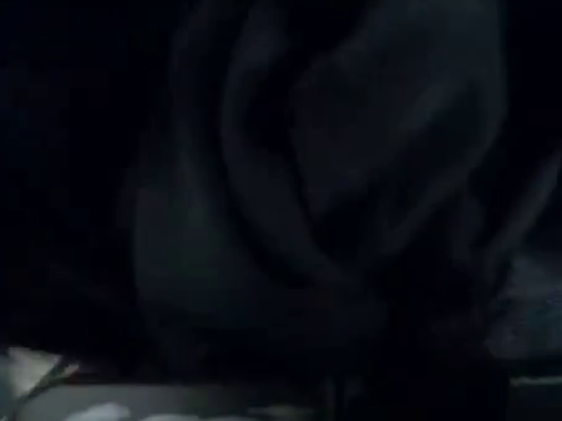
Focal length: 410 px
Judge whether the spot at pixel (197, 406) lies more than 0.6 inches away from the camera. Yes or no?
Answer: Yes.
